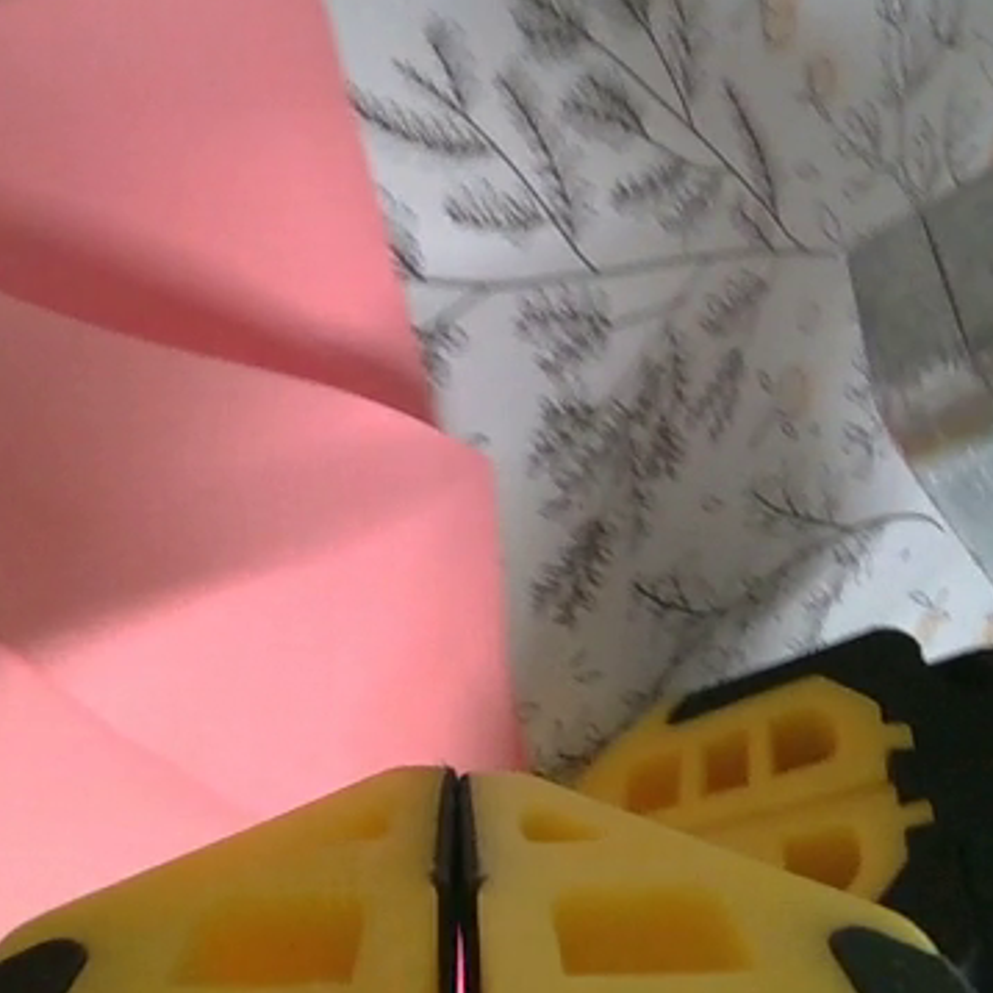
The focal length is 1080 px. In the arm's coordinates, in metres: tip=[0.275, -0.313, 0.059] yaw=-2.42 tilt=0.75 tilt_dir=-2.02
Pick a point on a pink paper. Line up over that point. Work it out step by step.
Pink paper: pixel (18, 531)
Going straight down, the gripper lands at: (223, 677)
Gap right in the image ≈ -0.021 m
Gap up in the image ≈ 0.021 m
Image right, in the arm's axes = (cos(yaw), sin(yaw)) = (cos(-2.42), sin(-2.42)) = (-0.751, -0.661)
Image up, in the arm's axes = (-sin(yaw), cos(yaw)) = (0.661, -0.751)
Move = gap right × image right + gap up × image up = -0.021 × (-0.751, -0.661) + 0.021 × (0.661, -0.751) = (0.030, -0.002) m
New position = tip + move = (0.275, -0.313) + (0.030, -0.002) = (0.305, -0.315) m
Length of the move = √(0.030² + (-0.002)²) = 0.030 m
Lined up before the move (within 0.02 m)? 0.030 ≥ 0.02, so no
